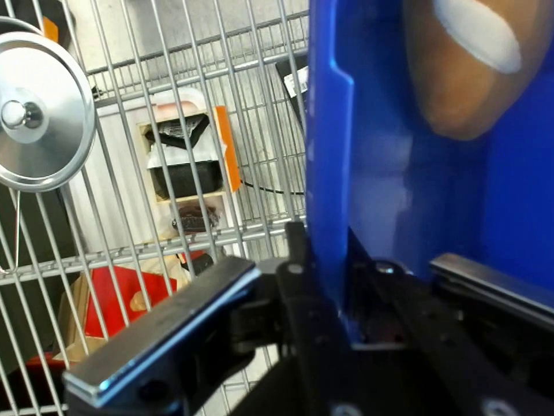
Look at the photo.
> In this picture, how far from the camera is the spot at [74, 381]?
Estimated at 7.8 centimeters.
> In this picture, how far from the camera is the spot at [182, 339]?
Estimated at 9.3 centimeters.
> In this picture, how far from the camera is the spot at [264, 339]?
Estimated at 12.5 centimeters.
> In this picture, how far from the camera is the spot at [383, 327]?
Estimated at 11.3 centimeters.
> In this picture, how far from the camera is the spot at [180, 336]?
Estimated at 9.4 centimeters.
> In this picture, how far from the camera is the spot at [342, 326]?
Estimated at 9.5 centimeters.
